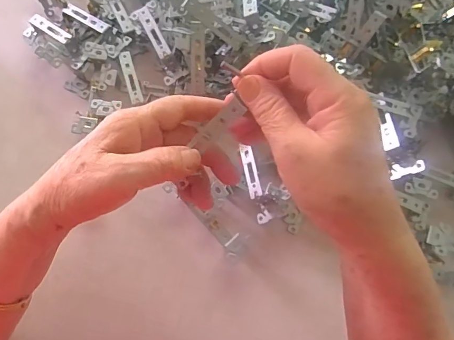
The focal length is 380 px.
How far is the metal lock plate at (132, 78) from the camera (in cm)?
43.5
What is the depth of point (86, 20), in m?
0.44
